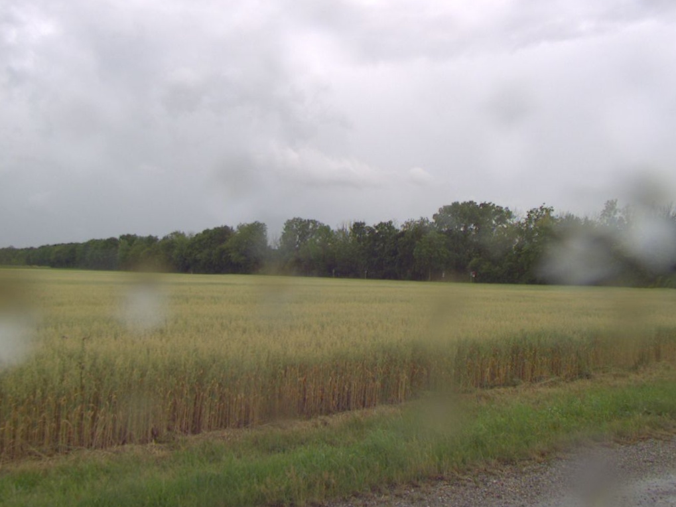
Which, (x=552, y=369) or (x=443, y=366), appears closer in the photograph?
(x=443, y=366)

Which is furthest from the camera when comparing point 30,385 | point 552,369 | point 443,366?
point 552,369

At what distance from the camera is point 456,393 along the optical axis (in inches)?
405

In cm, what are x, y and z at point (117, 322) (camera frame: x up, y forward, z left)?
(-110, 1069, 365)

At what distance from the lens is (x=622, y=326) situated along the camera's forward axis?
14.8 m

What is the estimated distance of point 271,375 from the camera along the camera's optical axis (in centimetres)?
861

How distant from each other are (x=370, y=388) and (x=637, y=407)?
11.3ft

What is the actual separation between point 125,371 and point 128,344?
1.05 metres

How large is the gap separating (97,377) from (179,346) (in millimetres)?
1200

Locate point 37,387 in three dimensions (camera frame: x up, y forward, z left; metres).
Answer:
(-1.33, 6.59, 3.10)

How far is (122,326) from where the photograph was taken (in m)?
9.97

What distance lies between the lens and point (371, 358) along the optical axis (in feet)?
30.6

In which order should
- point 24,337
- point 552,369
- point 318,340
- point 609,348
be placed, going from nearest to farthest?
point 24,337
point 318,340
point 552,369
point 609,348

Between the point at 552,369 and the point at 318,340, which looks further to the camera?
the point at 552,369

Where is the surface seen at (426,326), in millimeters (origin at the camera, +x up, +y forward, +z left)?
(-1291, 12180, -1608)

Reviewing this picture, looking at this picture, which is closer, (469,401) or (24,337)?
(24,337)

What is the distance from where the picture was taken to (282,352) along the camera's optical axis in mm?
8678

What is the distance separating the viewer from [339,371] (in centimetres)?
938

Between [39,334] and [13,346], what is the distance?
0.98 meters

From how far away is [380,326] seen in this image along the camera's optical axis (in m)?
11.7

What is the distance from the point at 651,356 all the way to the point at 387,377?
865 centimetres

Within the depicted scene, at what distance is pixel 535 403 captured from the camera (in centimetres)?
906

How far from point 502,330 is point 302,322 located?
371cm
